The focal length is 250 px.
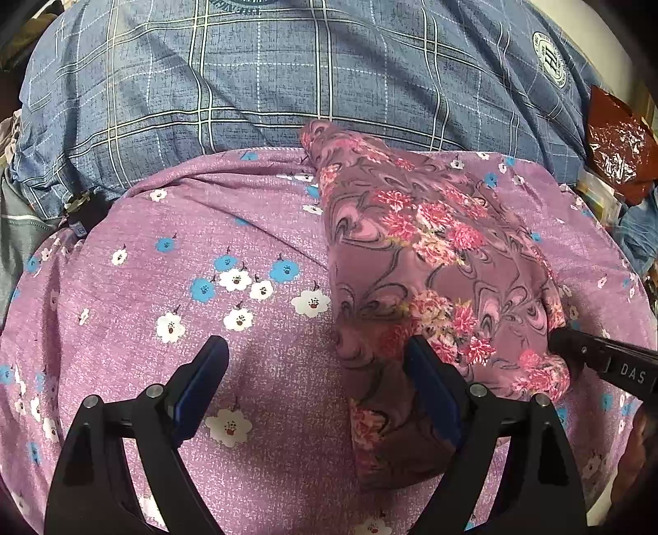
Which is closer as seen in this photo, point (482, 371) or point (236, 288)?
point (482, 371)

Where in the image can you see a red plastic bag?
(617, 144)

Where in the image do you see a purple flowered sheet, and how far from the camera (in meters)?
[185, 247], 0.197 meters

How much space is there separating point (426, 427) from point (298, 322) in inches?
3.86

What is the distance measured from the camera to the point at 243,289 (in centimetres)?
17.1

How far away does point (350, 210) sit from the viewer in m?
0.155

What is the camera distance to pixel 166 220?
22.0cm

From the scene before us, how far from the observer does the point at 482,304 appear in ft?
0.418

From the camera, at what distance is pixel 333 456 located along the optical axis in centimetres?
10.4

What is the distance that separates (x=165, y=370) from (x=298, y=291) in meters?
0.103

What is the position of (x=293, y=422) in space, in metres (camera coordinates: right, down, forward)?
(-0.012, 0.081, 0.116)

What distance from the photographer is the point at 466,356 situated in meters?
0.115

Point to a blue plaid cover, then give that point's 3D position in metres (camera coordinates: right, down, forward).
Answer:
[288, 74], at (-0.032, -0.218, 0.222)

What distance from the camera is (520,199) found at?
25.1cm

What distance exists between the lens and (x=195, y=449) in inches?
3.87

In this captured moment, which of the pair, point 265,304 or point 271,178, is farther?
point 271,178

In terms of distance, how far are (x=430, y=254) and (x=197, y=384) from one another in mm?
135

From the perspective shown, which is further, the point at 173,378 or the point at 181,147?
the point at 181,147

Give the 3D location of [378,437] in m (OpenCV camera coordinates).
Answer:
(0.028, 0.077, 0.095)

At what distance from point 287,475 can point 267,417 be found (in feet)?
0.114
